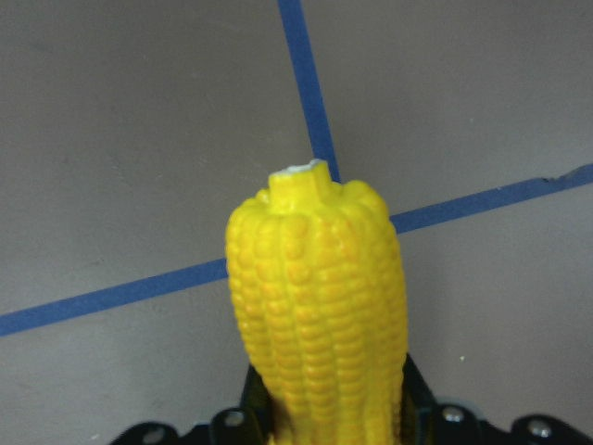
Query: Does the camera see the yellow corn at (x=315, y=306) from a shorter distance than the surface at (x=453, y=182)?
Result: yes
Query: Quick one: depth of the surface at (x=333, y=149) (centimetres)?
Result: approximately 20.0 cm
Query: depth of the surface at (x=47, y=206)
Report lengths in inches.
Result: approximately 7.6 in
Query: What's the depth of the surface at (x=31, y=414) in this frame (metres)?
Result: approximately 0.212 m
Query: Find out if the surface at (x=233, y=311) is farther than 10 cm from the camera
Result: yes
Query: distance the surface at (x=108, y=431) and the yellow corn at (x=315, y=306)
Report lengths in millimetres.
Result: approximately 174 mm
